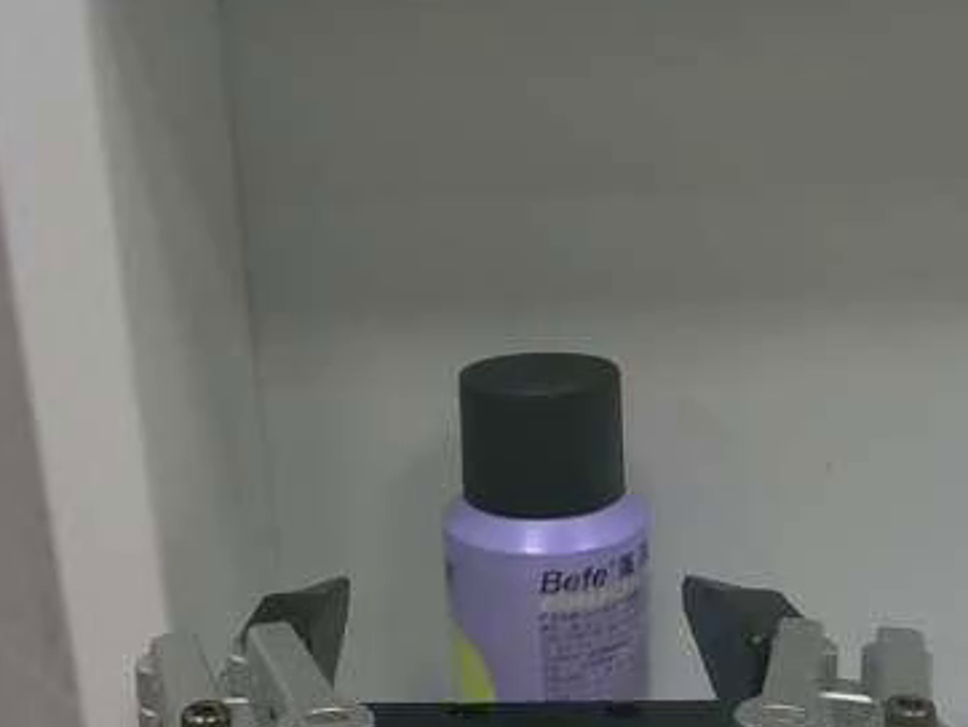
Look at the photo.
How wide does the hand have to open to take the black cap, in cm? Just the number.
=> 3.1
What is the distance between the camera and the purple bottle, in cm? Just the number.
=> 20.4
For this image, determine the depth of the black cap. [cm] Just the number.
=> 20.1
